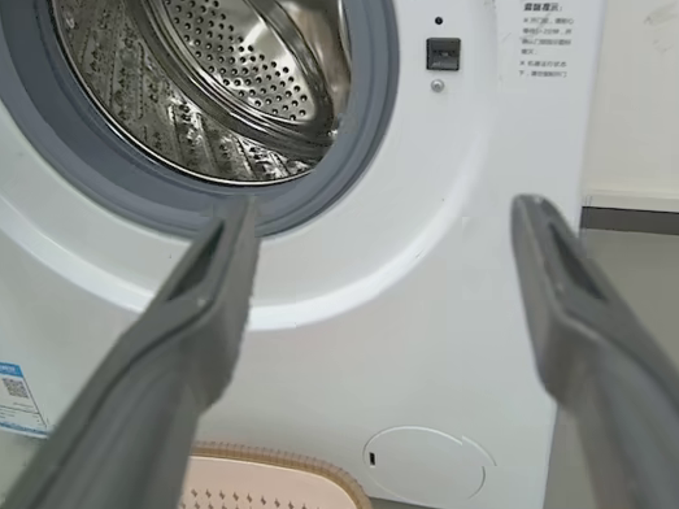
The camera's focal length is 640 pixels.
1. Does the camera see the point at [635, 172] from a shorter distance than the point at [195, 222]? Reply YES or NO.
NO
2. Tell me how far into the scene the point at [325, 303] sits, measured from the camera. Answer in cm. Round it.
54
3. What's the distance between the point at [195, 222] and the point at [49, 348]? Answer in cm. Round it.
24
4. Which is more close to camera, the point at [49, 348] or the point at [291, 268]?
point at [291, 268]
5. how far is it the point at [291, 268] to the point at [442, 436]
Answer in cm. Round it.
20
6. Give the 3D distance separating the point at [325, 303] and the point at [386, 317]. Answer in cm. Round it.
5
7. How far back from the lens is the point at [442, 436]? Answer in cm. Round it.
59
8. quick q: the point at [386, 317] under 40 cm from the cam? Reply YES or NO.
NO
